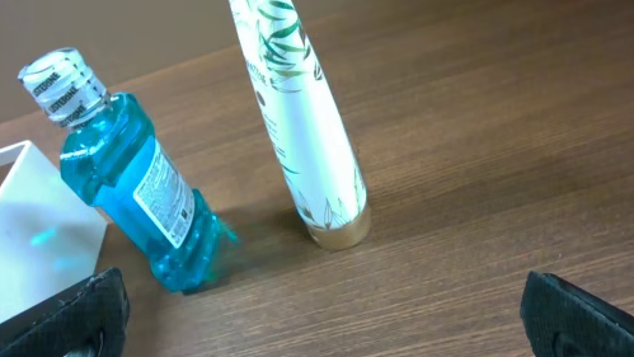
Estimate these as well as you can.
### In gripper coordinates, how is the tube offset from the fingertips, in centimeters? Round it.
2 centimetres to the left, then 0 centimetres up, then 13 centimetres forward

